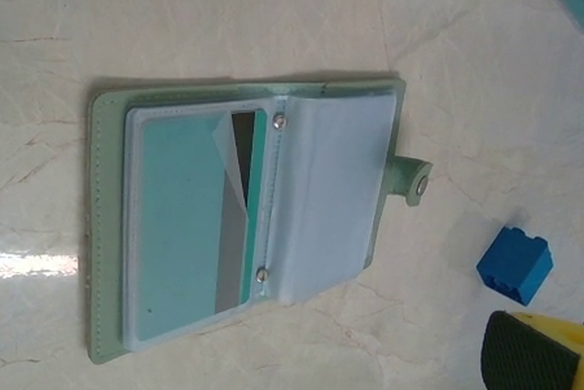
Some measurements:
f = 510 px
Applying a synthetic depth-of-field filter focused right near the lens, which would lose less detail, the blue block at x=516, y=264 or the teal card at x=175, y=223?

the teal card

If a depth map placed the blue block at x=516, y=264 at the distance where the teal card at x=175, y=223 really is, would the mapped distance for the blue block at x=516, y=264 be too low or too high?

too low

If a cloth is pulled across the picture starting from the right edge, which gets covered first: the teal card at x=175, y=223 or the blue block at x=516, y=264?

the blue block

Would a robot that believes the teal card at x=175, y=223 is further left than the blue block at x=516, y=264 in this view be mistaken?

no

